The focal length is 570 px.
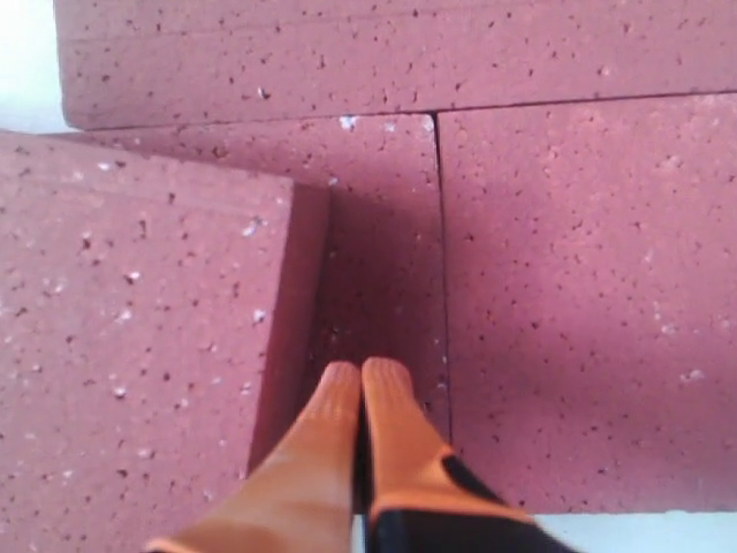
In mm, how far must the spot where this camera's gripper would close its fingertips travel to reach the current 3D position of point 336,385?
21

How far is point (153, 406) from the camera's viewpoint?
11.8cm

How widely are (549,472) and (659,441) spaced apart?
3.2cm

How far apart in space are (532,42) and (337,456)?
12.7cm

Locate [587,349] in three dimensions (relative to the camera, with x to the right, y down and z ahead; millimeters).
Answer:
(63, 28, 162)

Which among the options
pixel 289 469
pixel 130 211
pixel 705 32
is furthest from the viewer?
pixel 705 32

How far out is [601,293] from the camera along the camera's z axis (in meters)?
0.16

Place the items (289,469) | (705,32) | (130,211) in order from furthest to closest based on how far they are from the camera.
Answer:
1. (705,32)
2. (130,211)
3. (289,469)

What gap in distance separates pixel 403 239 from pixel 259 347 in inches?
2.42

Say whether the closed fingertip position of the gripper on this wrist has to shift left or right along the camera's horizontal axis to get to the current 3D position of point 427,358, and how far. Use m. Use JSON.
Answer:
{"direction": "right", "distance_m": 0.018}

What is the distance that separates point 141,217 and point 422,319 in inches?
3.25

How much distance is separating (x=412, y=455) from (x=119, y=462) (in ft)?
0.24

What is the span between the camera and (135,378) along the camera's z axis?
0.12m

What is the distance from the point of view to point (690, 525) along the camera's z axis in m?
0.17

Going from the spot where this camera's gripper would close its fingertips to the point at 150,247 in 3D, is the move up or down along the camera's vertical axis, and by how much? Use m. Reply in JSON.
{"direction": "up", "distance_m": 0.033}

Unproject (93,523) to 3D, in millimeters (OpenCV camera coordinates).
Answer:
(-57, 57, 121)

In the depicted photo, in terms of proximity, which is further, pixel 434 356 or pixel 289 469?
pixel 434 356

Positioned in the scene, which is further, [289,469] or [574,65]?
[574,65]

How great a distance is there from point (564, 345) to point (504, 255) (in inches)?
1.21

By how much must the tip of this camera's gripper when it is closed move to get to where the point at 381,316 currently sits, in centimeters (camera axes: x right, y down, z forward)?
(0.5, -1.3, 4.5)

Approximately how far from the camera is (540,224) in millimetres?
161

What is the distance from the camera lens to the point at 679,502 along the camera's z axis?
6.42 inches

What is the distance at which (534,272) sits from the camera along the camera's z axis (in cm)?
16.2

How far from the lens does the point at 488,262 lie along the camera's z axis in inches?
6.39

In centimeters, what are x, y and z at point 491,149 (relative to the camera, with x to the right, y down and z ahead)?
(3.5, -2.9, 16.0)

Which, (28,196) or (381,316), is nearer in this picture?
(28,196)

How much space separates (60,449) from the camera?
121 mm
